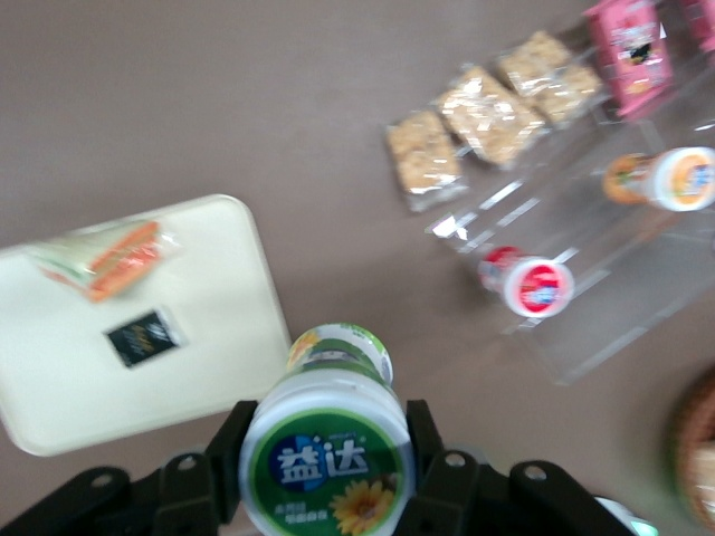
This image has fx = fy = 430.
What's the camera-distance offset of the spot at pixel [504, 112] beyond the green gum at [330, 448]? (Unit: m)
0.349
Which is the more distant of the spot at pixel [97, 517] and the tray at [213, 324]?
tray at [213, 324]
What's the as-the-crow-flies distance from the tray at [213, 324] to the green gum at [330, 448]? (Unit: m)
0.459
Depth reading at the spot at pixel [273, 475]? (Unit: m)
0.125
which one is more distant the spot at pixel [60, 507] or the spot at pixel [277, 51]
spot at pixel [277, 51]
